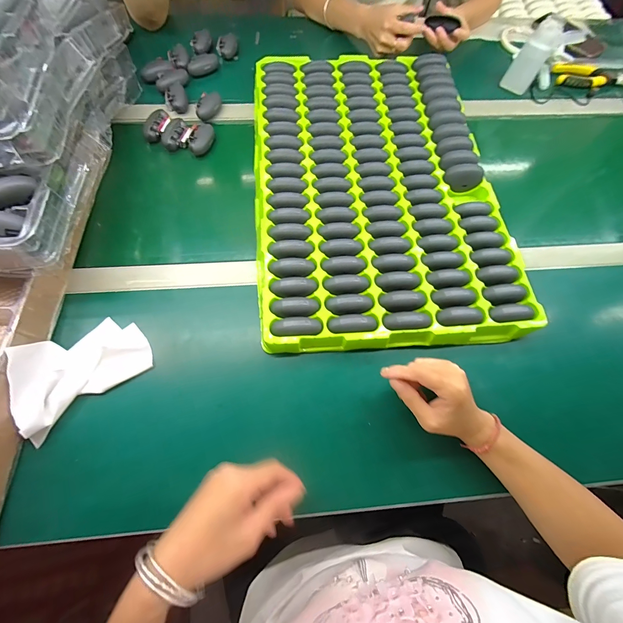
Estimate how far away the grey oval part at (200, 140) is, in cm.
51.3
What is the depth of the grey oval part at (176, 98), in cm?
53.9
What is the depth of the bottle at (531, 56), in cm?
57.5
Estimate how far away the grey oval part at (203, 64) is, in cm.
57.6
